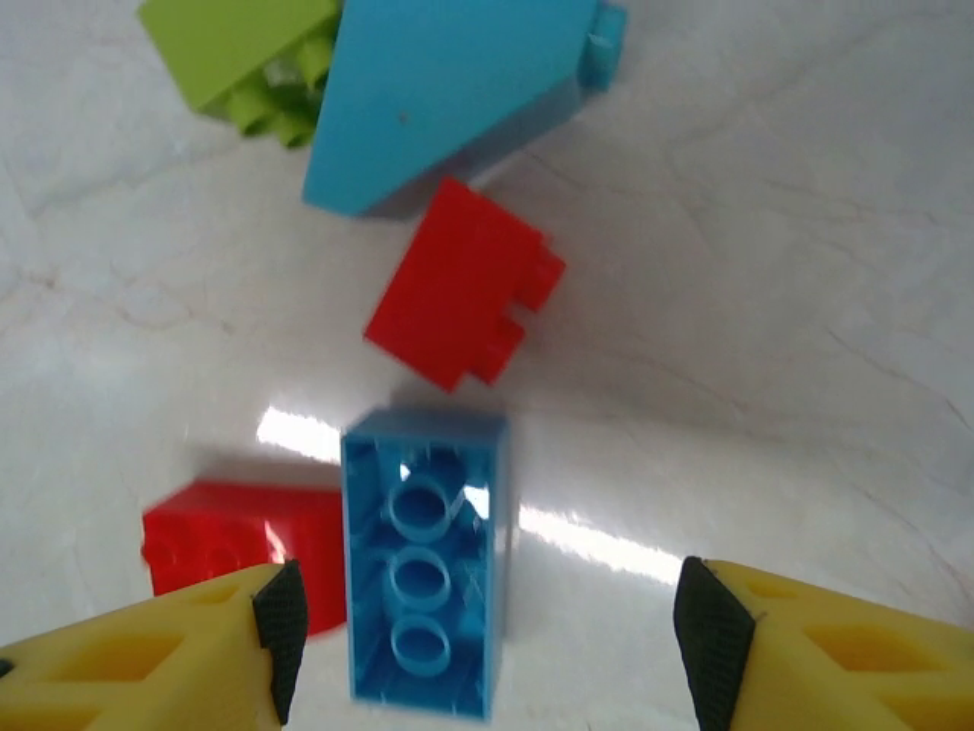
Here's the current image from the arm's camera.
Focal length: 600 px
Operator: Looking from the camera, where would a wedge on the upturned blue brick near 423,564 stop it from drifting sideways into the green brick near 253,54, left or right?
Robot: left
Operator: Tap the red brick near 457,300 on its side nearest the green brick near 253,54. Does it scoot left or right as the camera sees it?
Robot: right
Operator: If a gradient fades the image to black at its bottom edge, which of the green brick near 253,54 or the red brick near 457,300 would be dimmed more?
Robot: the red brick
